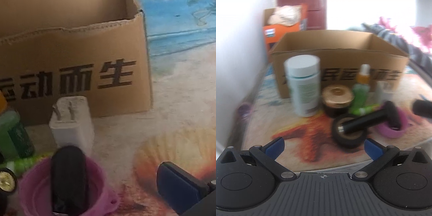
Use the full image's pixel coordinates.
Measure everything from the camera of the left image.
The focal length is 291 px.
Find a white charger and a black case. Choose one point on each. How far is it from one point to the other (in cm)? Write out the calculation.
White charger: pixel (71, 128), depth: about 22.8 cm
Black case: pixel (70, 180), depth: about 21.1 cm
Gap in the image plane: about 3.8 cm
Depth gap = 22.8 - 21.1 = 1.7 cm
Distance = sqrt(gap in the image plane^2 + depth gap^2) = sqrt(3.8^2 + 1.7^2) = 4.2 cm
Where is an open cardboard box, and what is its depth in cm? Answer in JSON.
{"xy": [37, 68], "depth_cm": 26.0}
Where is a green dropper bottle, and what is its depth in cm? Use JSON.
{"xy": [3, 125], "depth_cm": 24.1}
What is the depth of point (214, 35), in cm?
37.2
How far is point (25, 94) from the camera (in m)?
0.28
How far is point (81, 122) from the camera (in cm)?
23.2
